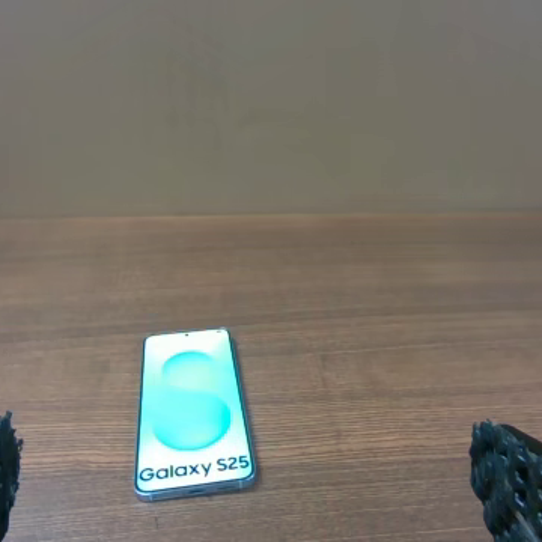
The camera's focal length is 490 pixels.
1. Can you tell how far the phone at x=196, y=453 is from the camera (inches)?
11.4 in.
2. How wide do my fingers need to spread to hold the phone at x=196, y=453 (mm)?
69 mm.
